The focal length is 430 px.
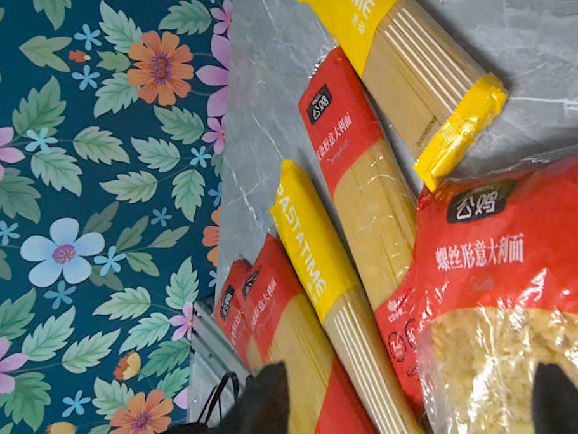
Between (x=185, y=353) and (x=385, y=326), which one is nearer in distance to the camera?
(x=385, y=326)

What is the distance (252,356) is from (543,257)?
402 mm

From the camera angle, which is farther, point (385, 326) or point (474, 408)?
point (385, 326)

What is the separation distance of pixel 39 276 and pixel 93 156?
6.35 inches

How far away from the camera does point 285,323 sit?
47.2 centimetres

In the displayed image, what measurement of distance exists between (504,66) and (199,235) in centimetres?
61.3

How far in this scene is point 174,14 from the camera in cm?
68.8

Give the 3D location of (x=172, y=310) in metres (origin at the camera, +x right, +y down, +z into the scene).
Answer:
(-0.175, 0.135, 0.800)

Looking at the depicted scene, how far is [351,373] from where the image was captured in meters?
0.387

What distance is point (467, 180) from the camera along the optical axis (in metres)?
0.270

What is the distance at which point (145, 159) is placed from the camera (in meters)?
0.725

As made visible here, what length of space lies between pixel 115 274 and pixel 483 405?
622mm

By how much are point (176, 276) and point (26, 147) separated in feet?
0.896

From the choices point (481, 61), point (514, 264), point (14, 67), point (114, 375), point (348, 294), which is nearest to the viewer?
point (514, 264)

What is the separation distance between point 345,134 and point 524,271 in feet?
0.732

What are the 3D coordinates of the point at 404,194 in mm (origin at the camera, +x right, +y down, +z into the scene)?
(97, -17, 345)

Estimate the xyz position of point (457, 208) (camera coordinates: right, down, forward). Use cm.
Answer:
(10.6, -0.4, 25.3)

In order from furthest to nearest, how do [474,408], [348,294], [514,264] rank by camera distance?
[348,294]
[474,408]
[514,264]

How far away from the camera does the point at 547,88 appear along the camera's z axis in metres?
0.237

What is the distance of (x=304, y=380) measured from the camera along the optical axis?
0.428 m

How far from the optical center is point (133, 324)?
77.5 centimetres

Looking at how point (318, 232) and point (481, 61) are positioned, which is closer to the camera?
point (481, 61)

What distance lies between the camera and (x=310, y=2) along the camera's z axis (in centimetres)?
43.7
